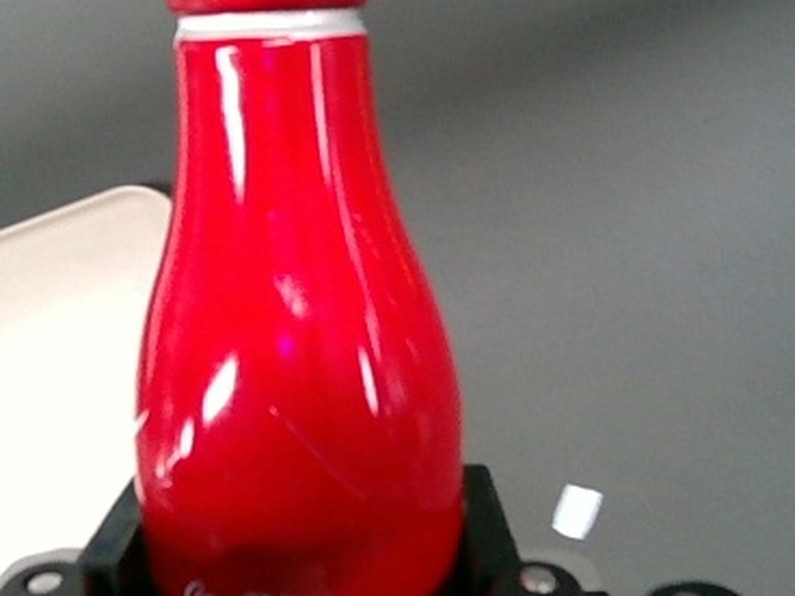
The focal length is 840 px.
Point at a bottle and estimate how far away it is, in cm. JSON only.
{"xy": [299, 402], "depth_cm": 11.0}
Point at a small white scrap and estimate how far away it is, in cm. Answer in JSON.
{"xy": [577, 508], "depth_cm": 46.3}
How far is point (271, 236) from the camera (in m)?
0.11
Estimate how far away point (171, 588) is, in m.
0.12
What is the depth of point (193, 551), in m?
0.12
